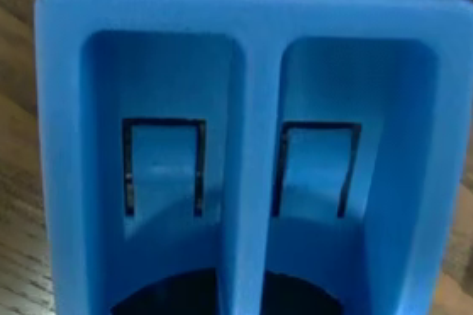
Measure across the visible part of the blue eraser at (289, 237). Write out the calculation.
True span ≈ 5.2 cm
Opposite edges: (50, 237), (445, 237)
Apparent span = 445 − 50 = 395 px
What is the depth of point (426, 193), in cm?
7.0
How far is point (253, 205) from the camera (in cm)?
7.1
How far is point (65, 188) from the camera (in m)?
0.067
